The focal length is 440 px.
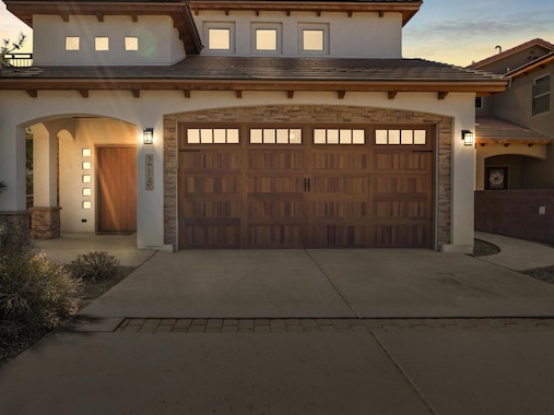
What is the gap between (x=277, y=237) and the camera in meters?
9.87

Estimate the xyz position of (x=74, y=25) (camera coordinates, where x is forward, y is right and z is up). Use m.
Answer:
(10.61, -5.00, 4.49)

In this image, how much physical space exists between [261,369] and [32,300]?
2.56 meters

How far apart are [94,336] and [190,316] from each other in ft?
3.52

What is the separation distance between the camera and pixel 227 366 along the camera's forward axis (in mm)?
3655

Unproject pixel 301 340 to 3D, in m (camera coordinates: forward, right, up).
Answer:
(4.29, 0.23, -1.30)

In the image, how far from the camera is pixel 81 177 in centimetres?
1218

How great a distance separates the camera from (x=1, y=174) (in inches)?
365

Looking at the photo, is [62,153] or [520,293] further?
[62,153]

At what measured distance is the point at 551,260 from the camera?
903cm

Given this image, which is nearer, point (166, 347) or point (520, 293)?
point (166, 347)

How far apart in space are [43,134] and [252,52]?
6304 millimetres

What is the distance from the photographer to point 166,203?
9485 millimetres

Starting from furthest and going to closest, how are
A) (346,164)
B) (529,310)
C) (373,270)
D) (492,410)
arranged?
(346,164) > (373,270) > (529,310) > (492,410)

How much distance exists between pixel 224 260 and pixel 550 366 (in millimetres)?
5738

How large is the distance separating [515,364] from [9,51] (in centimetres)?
1566

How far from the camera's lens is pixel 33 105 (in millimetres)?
9278

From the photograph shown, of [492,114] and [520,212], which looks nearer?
[520,212]

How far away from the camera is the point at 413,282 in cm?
677

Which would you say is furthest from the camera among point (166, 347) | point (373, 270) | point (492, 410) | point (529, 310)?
point (373, 270)

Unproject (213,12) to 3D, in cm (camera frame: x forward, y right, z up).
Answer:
(1291, -189, 578)

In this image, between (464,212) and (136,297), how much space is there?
24.2ft

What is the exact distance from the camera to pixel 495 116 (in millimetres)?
19431
